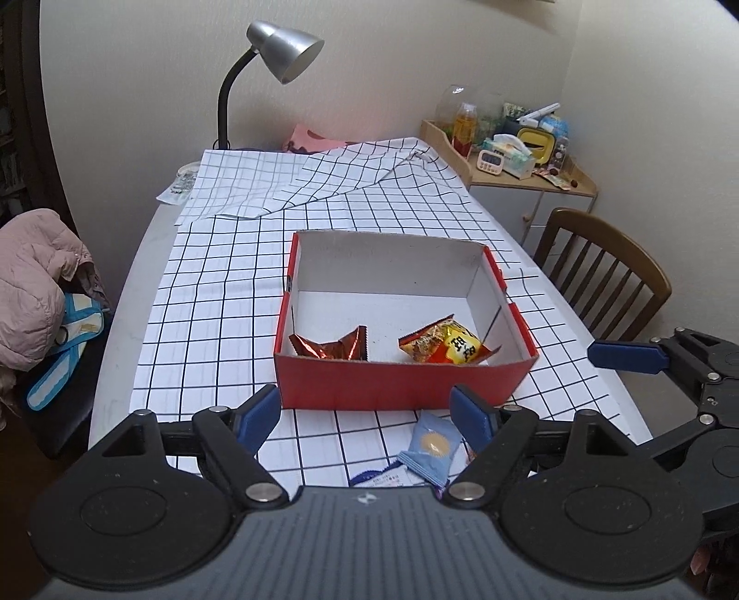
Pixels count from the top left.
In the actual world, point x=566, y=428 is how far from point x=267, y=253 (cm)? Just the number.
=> 57.5
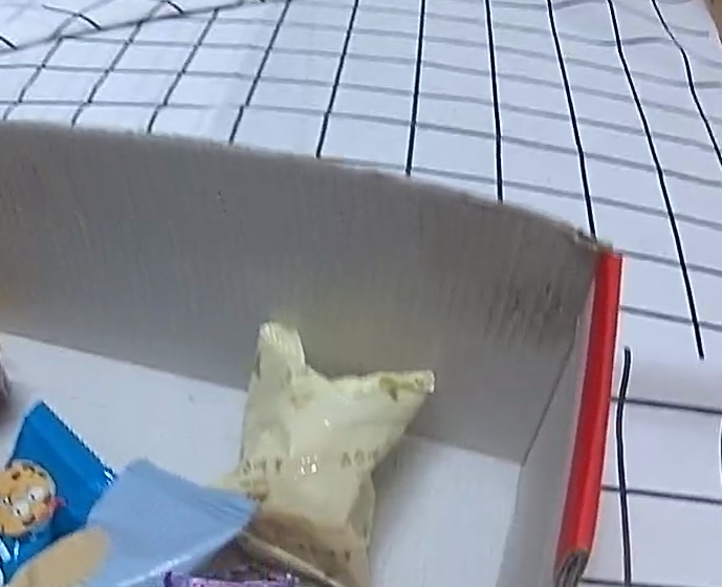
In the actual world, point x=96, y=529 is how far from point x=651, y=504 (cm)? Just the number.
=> 20.1
